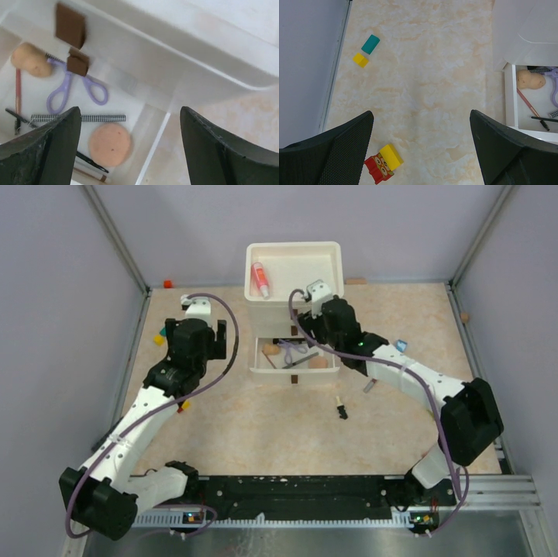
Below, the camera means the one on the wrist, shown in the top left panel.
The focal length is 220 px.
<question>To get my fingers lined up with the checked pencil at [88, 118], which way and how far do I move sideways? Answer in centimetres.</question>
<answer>left by 6.5</answer>
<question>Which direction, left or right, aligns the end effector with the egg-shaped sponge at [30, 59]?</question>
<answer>left</answer>
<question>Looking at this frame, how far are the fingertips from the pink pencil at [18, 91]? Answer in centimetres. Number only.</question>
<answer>23.0</answer>
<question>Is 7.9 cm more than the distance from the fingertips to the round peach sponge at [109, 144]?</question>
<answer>nope</answer>
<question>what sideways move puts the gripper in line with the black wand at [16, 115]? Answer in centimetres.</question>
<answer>left by 15.9</answer>
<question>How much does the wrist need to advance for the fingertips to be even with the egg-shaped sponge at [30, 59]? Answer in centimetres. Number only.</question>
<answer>13.0</answer>
